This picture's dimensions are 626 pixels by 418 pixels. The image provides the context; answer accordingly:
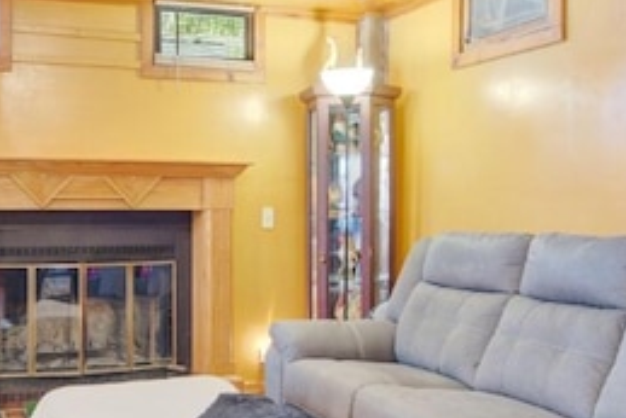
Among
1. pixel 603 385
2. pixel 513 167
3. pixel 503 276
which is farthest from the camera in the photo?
pixel 513 167

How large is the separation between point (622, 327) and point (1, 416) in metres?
2.93

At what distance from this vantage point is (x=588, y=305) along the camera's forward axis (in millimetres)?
3049

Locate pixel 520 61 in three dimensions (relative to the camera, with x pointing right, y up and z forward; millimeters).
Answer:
(973, 730, 3994)

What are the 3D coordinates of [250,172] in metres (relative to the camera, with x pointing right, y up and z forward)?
(-0.41, 0.22, 4.50)

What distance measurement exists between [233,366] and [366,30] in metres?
2.24

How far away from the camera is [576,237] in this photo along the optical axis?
10.5 ft

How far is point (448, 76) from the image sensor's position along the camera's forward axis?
14.5ft

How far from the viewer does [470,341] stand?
331 centimetres

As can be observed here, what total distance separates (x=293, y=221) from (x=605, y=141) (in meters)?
1.77

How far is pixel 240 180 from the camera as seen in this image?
14.6 ft

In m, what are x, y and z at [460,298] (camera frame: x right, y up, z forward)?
(0.62, -0.41, 3.54)

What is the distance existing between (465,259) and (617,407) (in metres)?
1.05

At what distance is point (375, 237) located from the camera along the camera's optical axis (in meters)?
4.50

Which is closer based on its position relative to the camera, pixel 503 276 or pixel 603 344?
pixel 603 344

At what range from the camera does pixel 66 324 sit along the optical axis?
407 cm

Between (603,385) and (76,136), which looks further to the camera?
(76,136)

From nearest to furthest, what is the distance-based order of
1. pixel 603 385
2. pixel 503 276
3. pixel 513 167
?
pixel 603 385
pixel 503 276
pixel 513 167

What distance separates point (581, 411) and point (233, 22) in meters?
2.85

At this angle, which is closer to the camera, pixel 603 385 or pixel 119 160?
pixel 603 385

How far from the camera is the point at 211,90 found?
4.38 m

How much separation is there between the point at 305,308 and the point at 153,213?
44.7 inches

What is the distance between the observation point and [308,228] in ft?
15.1
